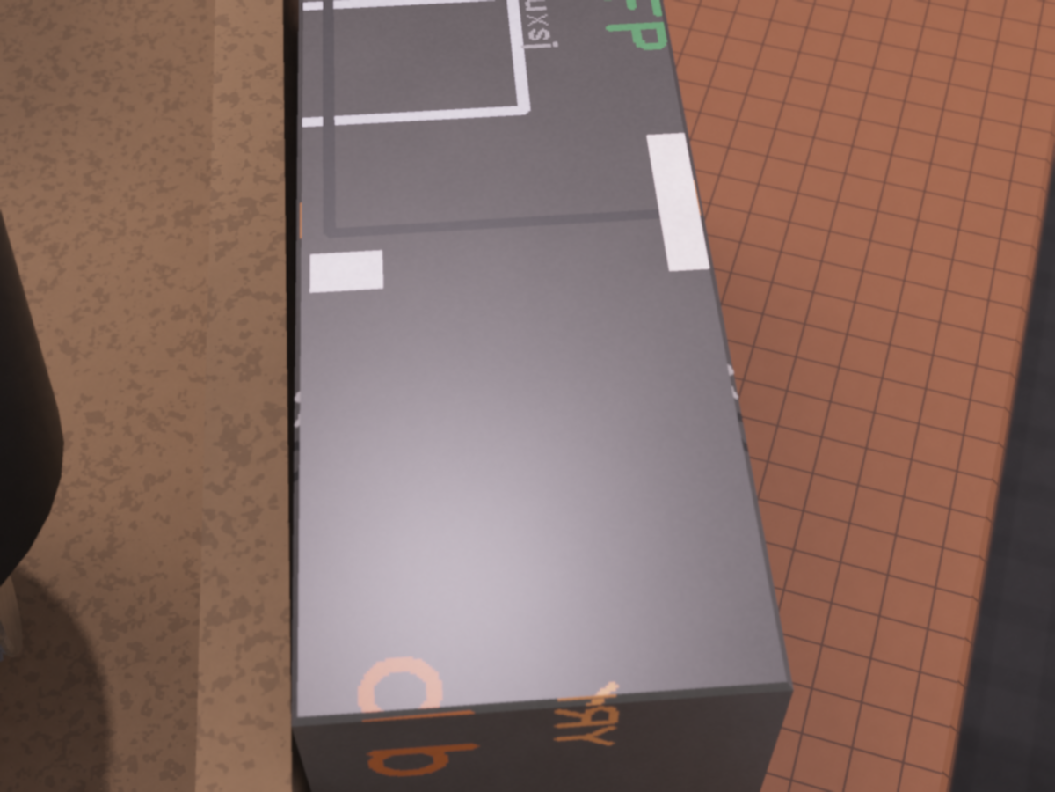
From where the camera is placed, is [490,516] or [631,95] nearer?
[490,516]

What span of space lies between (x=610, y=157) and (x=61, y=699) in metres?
0.14

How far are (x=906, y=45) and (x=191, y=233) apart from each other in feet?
0.59

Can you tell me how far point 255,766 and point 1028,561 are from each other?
114.8 cm

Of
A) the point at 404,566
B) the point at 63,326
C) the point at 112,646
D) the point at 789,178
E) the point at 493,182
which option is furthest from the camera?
the point at 789,178

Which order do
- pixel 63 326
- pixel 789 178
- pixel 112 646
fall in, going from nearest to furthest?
pixel 112 646, pixel 63 326, pixel 789 178

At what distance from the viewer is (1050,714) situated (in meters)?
1.18

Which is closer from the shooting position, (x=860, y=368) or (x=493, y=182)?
(x=493, y=182)

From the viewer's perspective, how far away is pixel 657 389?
0.21 meters

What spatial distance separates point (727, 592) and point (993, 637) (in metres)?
1.09

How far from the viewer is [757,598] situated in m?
0.19

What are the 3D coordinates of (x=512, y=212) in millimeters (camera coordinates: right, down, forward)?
(-2, -27, 226)

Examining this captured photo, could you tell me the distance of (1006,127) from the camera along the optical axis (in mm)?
366

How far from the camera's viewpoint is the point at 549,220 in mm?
225

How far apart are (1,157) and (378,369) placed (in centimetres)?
18.2

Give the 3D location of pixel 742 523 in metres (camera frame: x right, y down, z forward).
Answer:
(0.027, 0.016, 0.196)

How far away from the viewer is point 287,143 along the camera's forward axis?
26.2cm

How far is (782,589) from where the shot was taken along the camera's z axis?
11.65 inches

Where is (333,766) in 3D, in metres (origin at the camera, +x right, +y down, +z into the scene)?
(-0.024, 0.045, 0.192)

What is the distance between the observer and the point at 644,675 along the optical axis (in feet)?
0.60

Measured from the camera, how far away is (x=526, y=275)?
0.22m

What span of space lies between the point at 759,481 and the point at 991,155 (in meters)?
0.11
